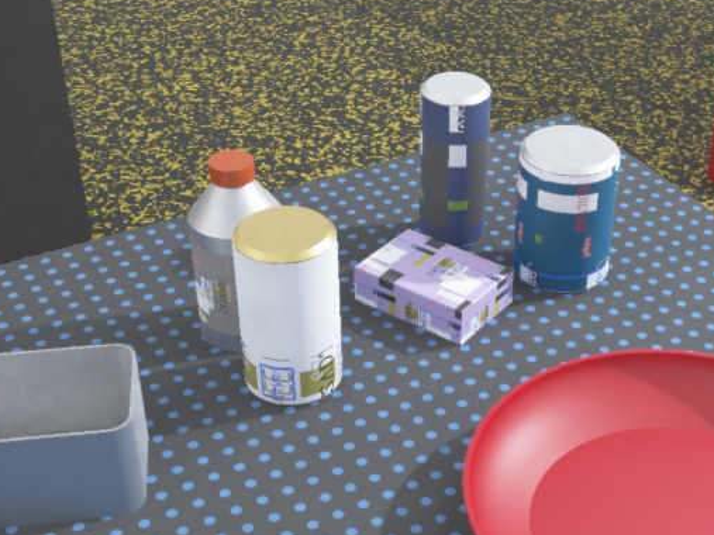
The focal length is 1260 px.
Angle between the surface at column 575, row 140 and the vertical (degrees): 90
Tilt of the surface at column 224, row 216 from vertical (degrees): 36
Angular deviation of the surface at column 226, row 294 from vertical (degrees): 0
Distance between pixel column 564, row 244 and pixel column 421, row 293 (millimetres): 114
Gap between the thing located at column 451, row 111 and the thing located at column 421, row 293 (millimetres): 25
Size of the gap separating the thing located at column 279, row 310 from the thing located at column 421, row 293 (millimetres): 67
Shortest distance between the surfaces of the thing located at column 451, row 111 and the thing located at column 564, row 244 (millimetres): 34
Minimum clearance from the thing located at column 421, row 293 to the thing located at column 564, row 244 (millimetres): 23
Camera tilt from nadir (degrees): 56
